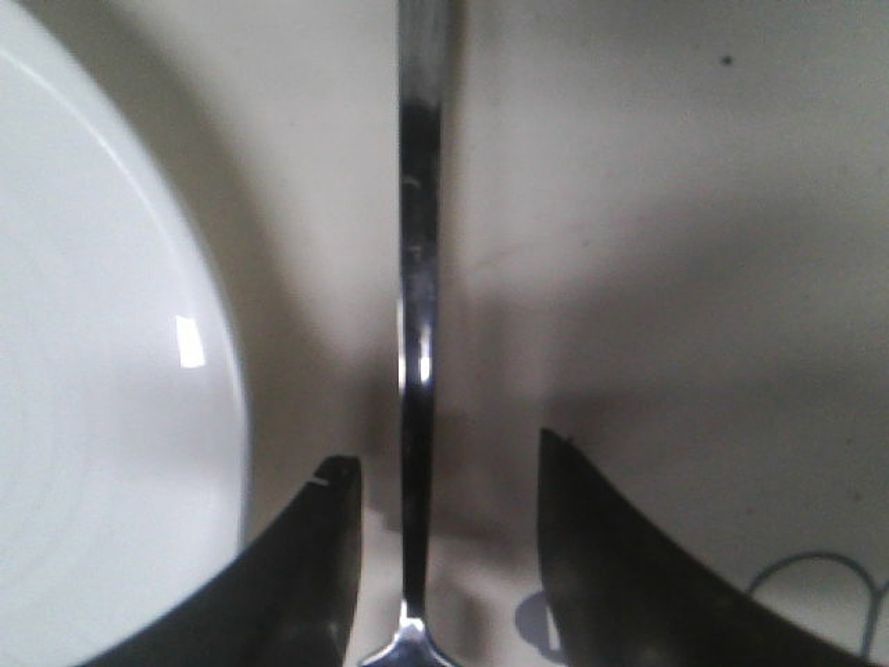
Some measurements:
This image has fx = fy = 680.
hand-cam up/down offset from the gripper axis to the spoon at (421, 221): Up by 4.4 centimeters
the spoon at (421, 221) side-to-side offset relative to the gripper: Left by 0.7 centimeters
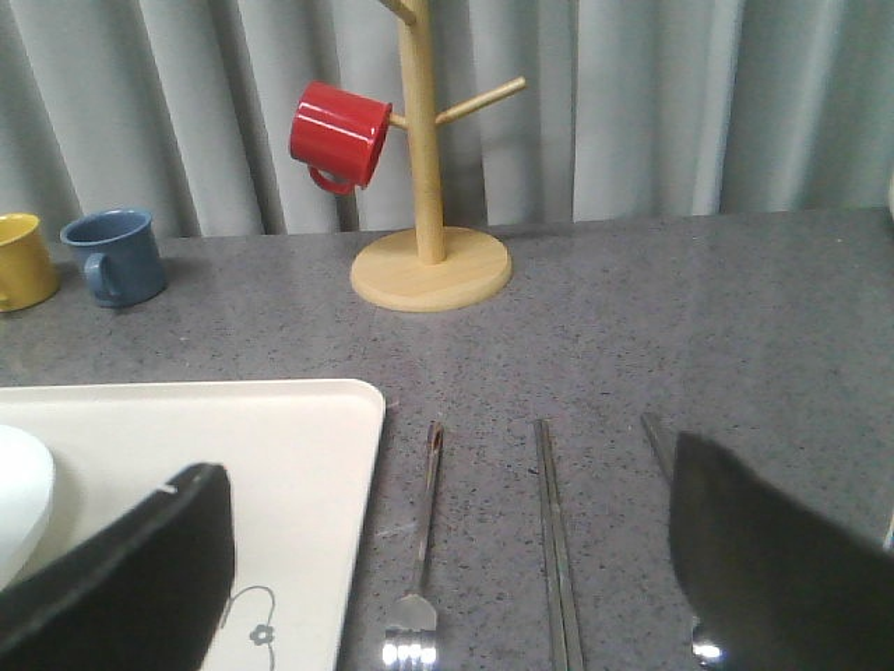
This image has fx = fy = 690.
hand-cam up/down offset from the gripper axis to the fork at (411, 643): Down by 18.6 centimeters
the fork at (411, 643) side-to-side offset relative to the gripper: Left by 1.9 centimeters
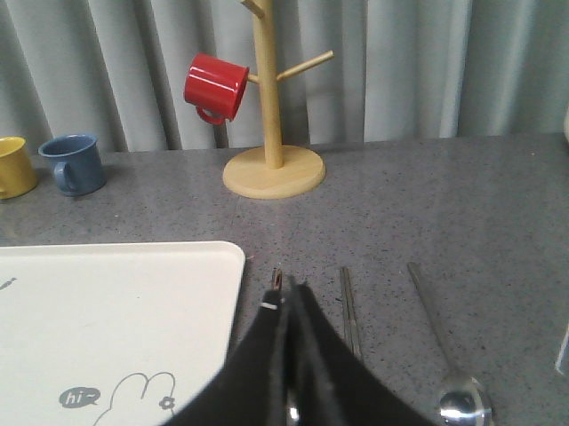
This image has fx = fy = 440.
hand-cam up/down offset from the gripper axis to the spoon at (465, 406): Down by 17.3 centimeters
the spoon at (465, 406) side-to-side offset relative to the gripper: Right by 12.6 centimeters
